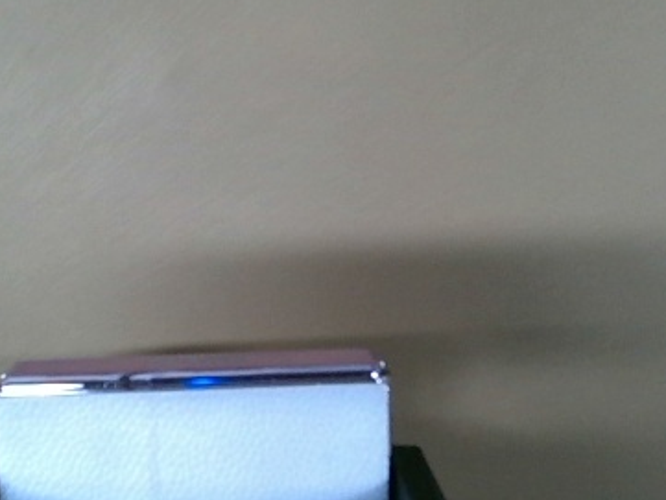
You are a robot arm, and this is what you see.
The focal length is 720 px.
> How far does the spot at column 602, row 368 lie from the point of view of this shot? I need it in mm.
192 mm
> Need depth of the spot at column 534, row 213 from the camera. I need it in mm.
188 mm
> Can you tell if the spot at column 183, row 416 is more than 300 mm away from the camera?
No
